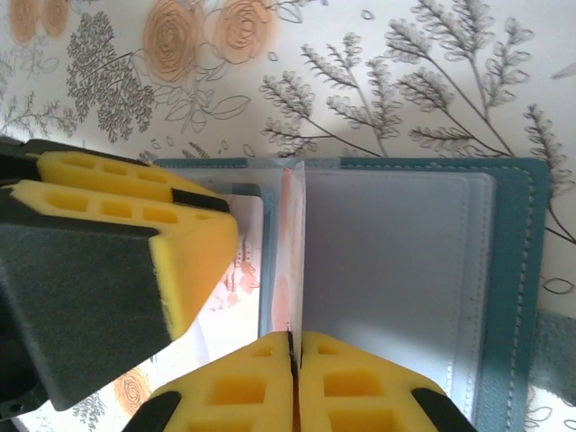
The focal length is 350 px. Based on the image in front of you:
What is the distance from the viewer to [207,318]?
16.4cm

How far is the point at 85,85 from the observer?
7.84 inches

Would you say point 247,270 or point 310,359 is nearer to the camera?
point 310,359

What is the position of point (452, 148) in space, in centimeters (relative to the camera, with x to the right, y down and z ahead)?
(4.8, -2.0, 10.4)

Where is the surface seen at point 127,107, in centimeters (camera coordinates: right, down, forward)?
(-8.5, -5.6, 18.1)

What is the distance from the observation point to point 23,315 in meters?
0.08

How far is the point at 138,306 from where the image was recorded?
0.302 feet

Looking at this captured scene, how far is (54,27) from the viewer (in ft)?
0.69

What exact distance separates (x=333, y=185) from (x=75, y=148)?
0.09 m

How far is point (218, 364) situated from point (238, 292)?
3.12 inches

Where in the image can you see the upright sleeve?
[290,253]

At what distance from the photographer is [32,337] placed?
8.3 cm

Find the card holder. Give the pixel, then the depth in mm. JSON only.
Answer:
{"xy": [513, 298], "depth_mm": 99}

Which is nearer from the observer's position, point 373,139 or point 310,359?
point 310,359

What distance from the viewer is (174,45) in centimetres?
15.9

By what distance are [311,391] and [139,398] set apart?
18.2 cm

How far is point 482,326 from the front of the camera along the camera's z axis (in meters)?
0.10

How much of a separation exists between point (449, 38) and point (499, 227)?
57mm

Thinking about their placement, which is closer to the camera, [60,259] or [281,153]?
[60,259]
